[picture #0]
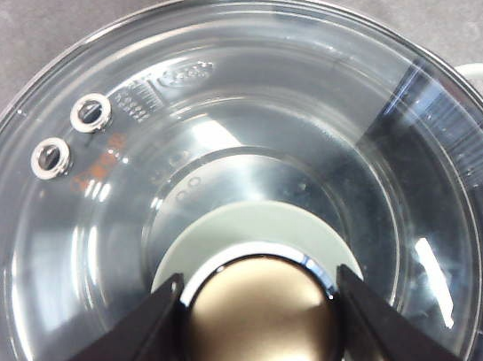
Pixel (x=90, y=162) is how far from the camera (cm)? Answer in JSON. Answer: {"estimate_cm": 20}
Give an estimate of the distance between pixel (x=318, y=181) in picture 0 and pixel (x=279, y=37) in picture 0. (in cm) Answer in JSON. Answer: {"estimate_cm": 11}
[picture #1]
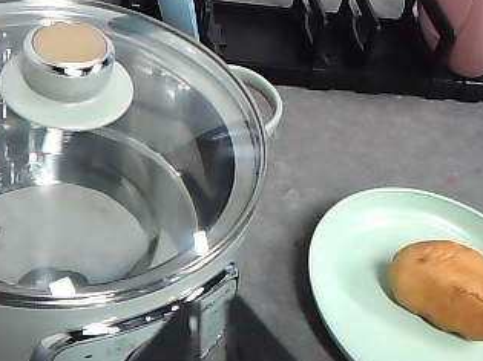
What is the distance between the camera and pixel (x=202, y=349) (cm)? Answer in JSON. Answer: {"estimate_cm": 42}
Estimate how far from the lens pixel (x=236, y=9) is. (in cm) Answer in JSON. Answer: {"estimate_cm": 76}
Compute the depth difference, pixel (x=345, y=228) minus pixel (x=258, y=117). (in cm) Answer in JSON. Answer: {"estimate_cm": 13}
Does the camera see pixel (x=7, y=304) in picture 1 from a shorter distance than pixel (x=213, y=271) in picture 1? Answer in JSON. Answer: {"estimate": true}
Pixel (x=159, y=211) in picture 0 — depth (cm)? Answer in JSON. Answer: {"estimate_cm": 27}
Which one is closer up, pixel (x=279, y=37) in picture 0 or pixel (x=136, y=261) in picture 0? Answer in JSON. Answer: {"estimate": "pixel (x=279, y=37) in picture 0"}
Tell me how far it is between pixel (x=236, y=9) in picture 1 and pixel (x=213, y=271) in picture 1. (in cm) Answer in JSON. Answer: {"estimate_cm": 46}
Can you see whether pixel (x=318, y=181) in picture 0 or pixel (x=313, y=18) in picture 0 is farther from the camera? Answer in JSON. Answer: {"estimate": "pixel (x=318, y=181) in picture 0"}
